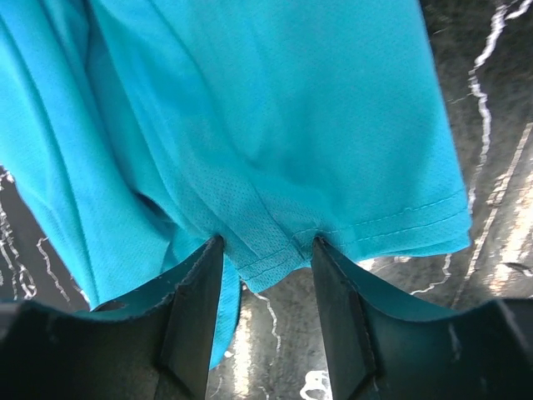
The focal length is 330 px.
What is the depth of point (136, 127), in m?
0.15
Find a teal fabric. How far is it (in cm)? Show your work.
Position in the image: (269, 125)
Edge pixels: (17, 182), (462, 182)
Size in the image = 462 - 17 = 445 px
Actual size: about 19.4 cm
Depth = focal length * actual size / size in the image = 330 * 19.4 / 445 = 14.4 cm
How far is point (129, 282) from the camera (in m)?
0.16
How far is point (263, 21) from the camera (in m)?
0.12
